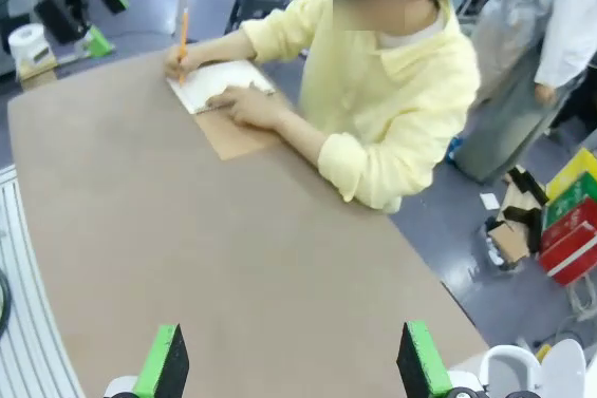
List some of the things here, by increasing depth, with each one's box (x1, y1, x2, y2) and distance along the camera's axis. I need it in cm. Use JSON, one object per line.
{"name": "white tape roll", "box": [8, 23, 52, 67], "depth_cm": 136.7}
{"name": "cardboard box", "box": [17, 54, 58, 91], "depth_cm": 146.4}
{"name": "cardboard box", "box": [488, 222, 529, 264], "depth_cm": 186.0}
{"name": "white paper", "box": [480, 193, 500, 210], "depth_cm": 223.0}

